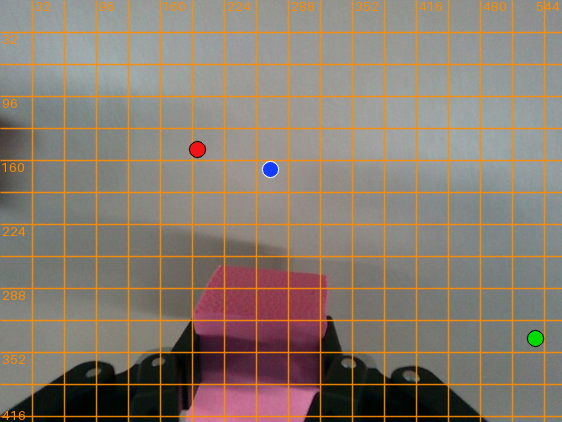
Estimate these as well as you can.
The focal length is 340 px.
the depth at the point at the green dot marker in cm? 25.4
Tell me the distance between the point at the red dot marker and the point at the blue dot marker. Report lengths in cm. 4.9
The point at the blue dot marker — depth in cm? 22.2
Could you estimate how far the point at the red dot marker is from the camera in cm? 21.9
